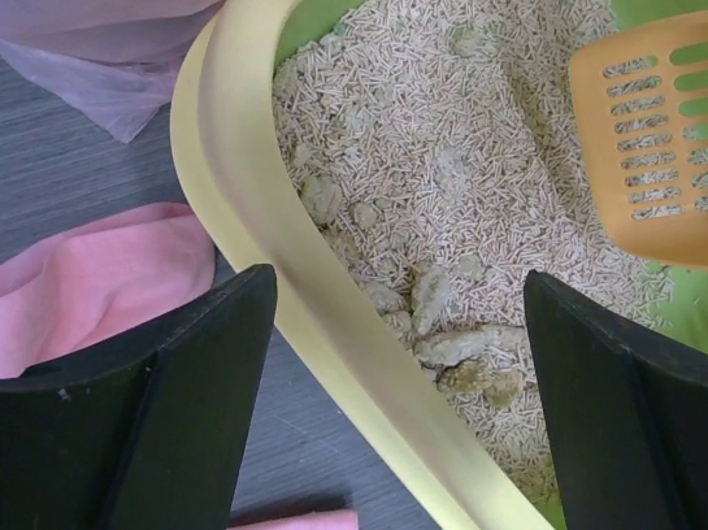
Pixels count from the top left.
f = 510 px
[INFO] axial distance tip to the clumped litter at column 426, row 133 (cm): 13
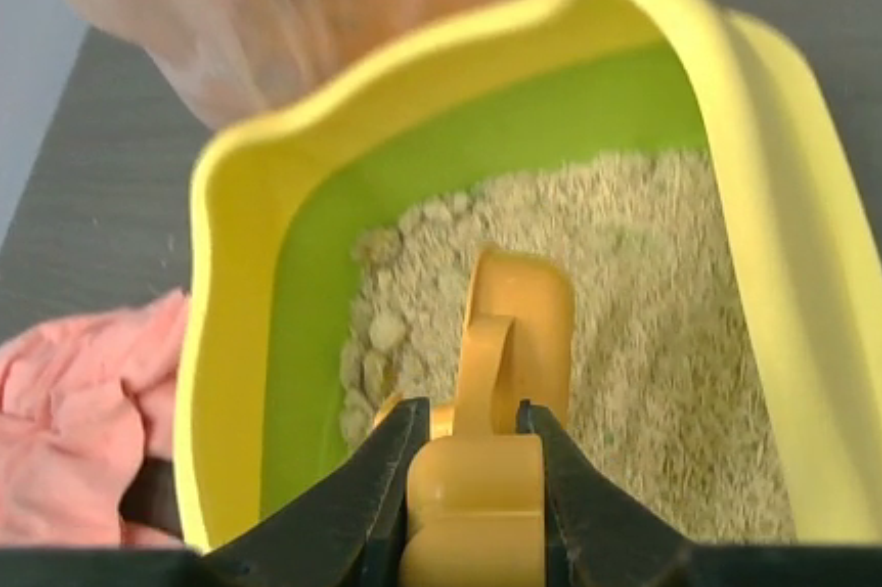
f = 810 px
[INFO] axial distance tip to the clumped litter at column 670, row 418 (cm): 11
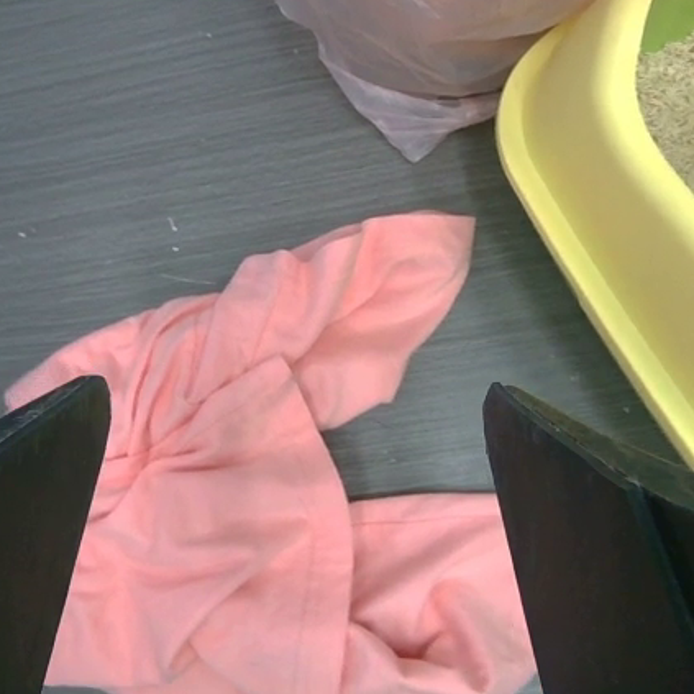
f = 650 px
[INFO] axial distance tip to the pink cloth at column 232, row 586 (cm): 2
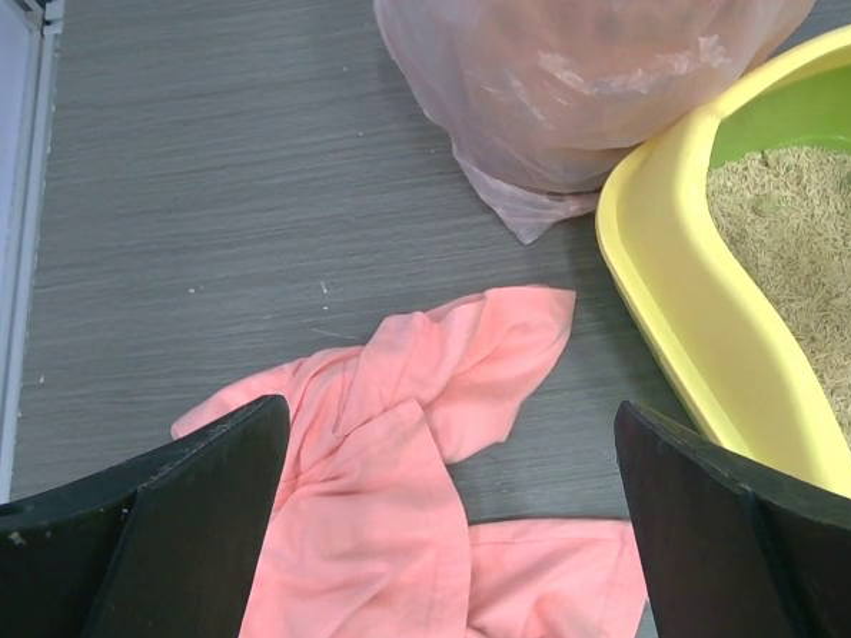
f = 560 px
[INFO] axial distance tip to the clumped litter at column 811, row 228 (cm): 27
